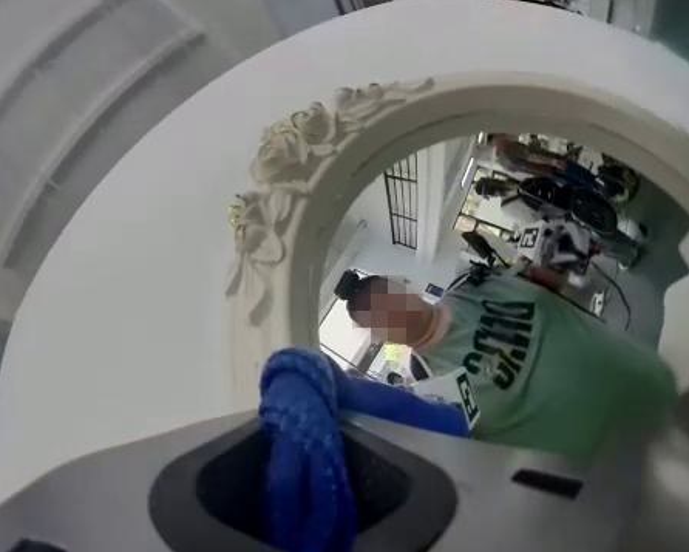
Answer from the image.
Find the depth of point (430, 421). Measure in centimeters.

11.6 cm.

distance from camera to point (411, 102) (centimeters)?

Estimated at 21.1 cm.

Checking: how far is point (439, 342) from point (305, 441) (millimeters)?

Best guess: 629 mm.

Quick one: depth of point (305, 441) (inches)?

About 2.9 in from the camera.

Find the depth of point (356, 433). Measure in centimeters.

Depth: 8.0 cm.

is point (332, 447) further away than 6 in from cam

No

